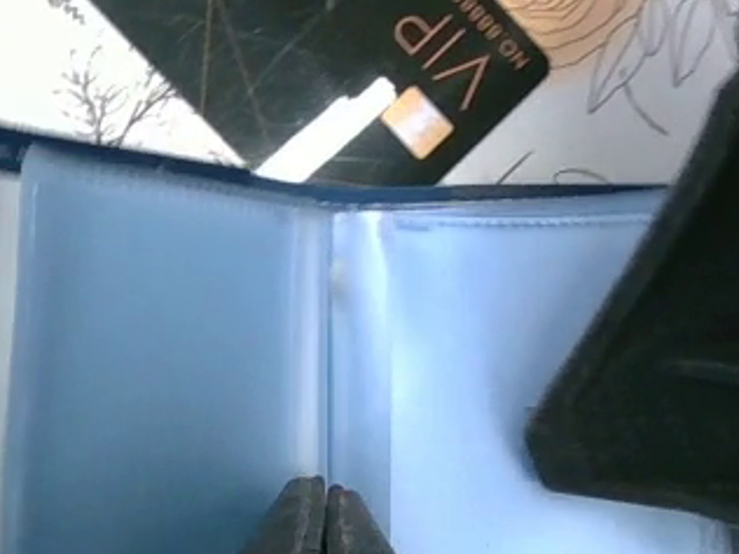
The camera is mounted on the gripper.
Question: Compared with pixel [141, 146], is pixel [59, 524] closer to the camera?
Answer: yes

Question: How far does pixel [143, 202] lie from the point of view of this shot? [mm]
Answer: 147

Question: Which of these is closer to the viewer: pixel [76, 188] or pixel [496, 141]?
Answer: pixel [76, 188]

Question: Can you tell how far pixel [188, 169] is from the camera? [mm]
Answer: 162

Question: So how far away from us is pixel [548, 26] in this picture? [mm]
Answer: 175

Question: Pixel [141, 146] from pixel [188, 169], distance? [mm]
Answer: 10

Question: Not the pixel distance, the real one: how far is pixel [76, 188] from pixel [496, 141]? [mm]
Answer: 75

